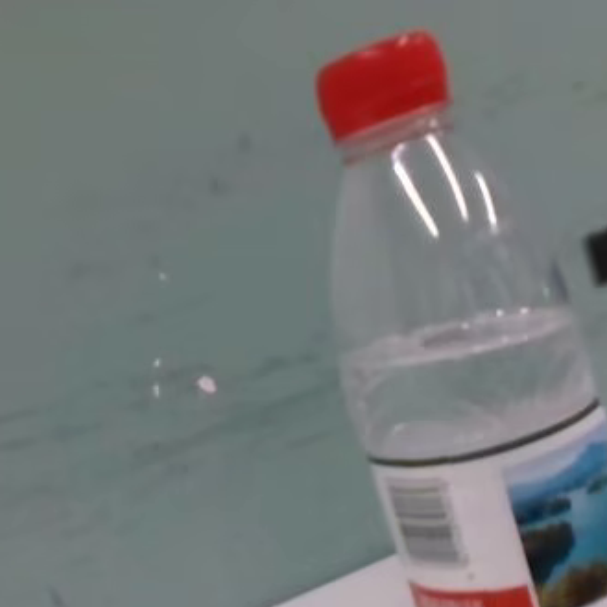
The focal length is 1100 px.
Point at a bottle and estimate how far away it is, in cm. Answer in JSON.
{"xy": [464, 360], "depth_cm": 27.4}
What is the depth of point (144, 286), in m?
0.55
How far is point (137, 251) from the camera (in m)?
0.54
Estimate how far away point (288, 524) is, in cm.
59.1
